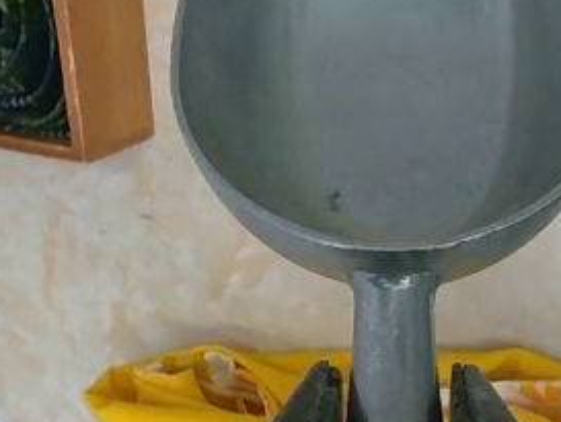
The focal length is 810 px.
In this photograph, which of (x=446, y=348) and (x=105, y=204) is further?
(x=105, y=204)

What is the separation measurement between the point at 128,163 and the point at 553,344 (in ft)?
0.753

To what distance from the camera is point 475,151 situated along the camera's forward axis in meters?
0.165

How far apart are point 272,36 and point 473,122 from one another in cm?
4.6

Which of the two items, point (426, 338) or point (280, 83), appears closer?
point (426, 338)

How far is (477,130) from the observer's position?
0.544 feet

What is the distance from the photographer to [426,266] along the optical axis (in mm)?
129

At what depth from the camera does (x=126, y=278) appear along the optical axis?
45.7 centimetres

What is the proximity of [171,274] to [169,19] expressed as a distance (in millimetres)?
132

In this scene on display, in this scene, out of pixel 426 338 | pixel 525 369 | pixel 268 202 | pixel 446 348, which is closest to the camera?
pixel 426 338

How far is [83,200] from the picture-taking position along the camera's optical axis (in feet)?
1.483

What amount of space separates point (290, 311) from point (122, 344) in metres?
0.123

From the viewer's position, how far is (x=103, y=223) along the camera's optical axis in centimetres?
45.0

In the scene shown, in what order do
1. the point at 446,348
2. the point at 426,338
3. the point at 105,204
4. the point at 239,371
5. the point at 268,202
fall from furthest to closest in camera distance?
the point at 105,204 > the point at 239,371 > the point at 446,348 > the point at 268,202 > the point at 426,338

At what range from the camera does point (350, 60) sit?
0.174 meters

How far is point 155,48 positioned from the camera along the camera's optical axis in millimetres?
393

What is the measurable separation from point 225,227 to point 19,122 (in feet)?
0.343

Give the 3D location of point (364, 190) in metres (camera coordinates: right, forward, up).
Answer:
(0.018, 0.168, 0.004)

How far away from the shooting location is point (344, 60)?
6.86 inches

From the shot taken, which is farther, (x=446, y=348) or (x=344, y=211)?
(x=446, y=348)

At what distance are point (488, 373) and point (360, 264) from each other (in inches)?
9.16

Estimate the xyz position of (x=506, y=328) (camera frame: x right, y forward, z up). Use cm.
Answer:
(10.1, 34.6, -5.2)

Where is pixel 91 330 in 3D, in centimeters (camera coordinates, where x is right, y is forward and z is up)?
(-10.9, 48.5, -7.1)
